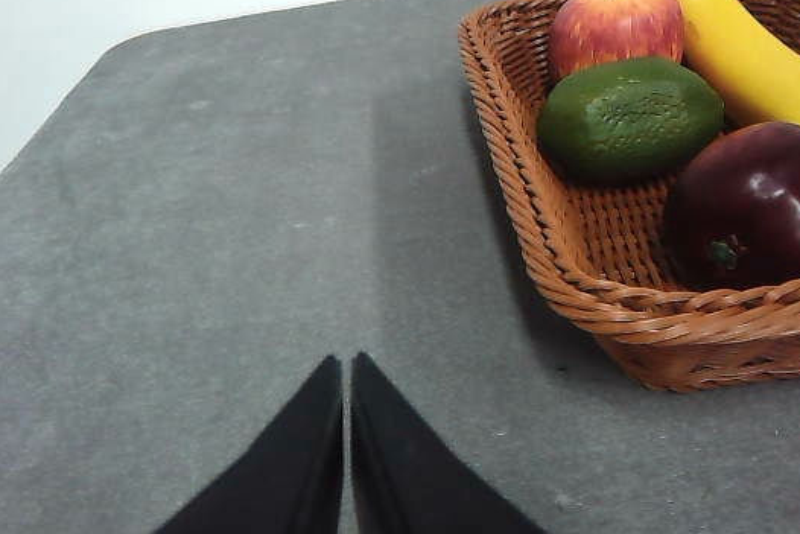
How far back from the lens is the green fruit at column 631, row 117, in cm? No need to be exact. 31 cm
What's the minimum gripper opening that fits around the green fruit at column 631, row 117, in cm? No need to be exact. 6 cm
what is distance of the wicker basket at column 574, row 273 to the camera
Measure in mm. 212 mm
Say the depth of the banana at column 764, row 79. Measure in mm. 325 mm
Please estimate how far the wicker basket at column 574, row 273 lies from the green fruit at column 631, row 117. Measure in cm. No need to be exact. 13 cm
